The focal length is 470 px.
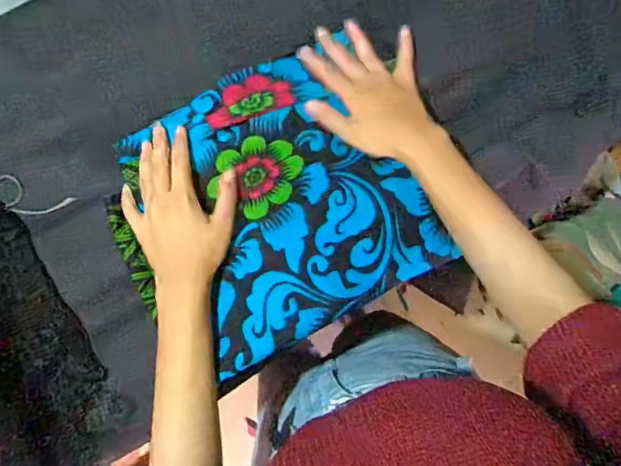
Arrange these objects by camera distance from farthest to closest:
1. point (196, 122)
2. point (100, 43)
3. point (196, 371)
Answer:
point (100, 43) → point (196, 122) → point (196, 371)

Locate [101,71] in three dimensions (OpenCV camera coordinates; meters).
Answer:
(-0.236, -0.182, 0.533)

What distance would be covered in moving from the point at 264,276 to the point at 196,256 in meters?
0.066

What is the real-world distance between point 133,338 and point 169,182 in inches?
7.73

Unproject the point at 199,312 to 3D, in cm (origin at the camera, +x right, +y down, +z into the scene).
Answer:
(-10.1, 7.3, 42.8)

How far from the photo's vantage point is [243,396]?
103.4 cm

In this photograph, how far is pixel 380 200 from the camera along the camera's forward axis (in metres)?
0.462

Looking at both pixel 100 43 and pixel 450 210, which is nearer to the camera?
pixel 450 210

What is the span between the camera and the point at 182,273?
43.3 cm

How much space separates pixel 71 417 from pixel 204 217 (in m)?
0.233

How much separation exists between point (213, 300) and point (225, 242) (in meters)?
0.056

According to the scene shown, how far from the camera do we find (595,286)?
70.1cm

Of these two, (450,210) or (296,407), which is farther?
(296,407)

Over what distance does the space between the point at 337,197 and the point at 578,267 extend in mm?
457

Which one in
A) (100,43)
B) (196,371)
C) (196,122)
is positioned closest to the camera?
(196,371)

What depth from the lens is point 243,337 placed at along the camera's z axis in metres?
0.438

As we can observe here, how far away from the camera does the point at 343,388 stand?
465mm

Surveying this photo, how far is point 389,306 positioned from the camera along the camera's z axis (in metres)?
1.309

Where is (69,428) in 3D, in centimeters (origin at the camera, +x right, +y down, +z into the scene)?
(-23.2, 18.8, 45.3)

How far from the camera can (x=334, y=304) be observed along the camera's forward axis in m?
0.438

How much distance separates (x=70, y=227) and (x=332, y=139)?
0.304 metres

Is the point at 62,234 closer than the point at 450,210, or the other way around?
the point at 450,210

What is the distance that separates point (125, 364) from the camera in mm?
512
